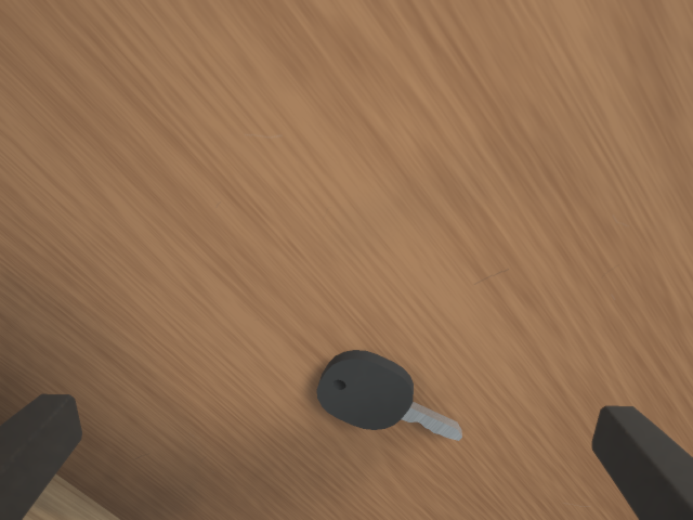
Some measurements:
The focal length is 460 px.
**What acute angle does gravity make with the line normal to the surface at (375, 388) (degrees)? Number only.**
0

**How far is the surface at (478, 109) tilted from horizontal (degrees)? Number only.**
0

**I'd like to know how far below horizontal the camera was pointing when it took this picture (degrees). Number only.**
58

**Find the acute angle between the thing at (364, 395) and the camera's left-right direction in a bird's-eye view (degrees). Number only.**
24

